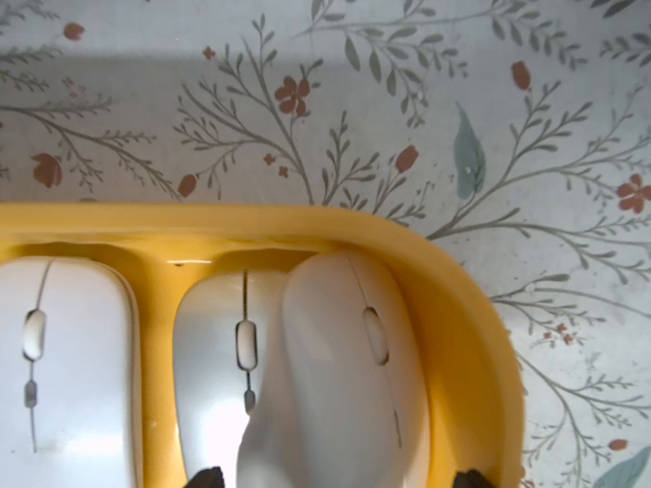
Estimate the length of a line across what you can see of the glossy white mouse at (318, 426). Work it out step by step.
Real size ≈ 5.7 cm
Edges: (250, 417), (429, 443)
Size in the image = sqrt((429 - 250)^2 + (443 - 417)^2) = 181 px
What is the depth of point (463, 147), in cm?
13.6
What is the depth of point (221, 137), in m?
0.134
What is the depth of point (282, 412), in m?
0.098
